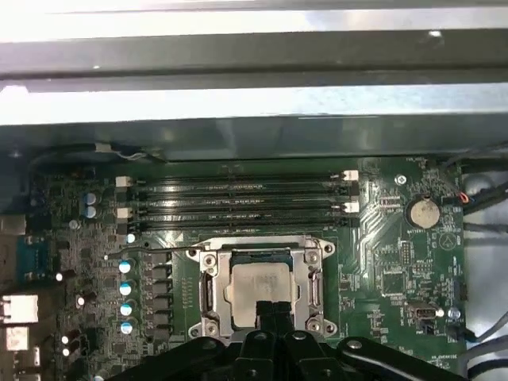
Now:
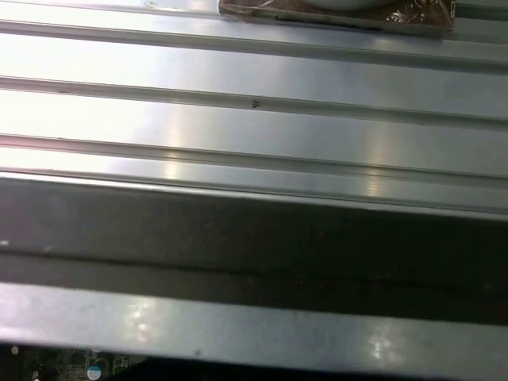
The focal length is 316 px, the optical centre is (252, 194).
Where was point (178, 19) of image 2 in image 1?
out of view
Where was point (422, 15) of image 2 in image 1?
out of view
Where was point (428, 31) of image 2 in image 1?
out of view
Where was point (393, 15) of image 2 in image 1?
out of view
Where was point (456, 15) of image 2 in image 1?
out of view
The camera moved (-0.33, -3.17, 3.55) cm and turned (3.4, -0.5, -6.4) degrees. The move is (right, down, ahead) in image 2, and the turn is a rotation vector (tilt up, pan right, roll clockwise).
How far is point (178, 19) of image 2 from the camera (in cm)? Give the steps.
In image 1: out of view, so can't triangulate
Depth ≈ 21.9 cm
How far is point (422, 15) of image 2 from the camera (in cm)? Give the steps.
In image 1: out of view, so can't triangulate
Depth ≈ 20.4 cm
